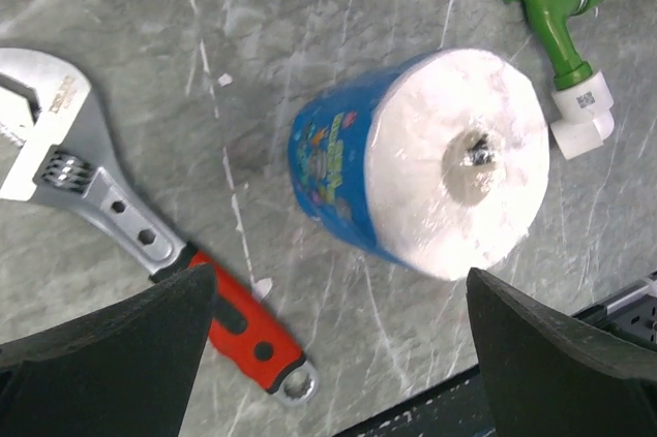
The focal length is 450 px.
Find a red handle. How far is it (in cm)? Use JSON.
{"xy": [254, 340], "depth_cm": 26.8}
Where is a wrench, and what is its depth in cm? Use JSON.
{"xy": [22, 89], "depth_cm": 19.5}
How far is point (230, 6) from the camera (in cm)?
24.4
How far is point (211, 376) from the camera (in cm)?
27.5
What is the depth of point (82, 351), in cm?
7.8
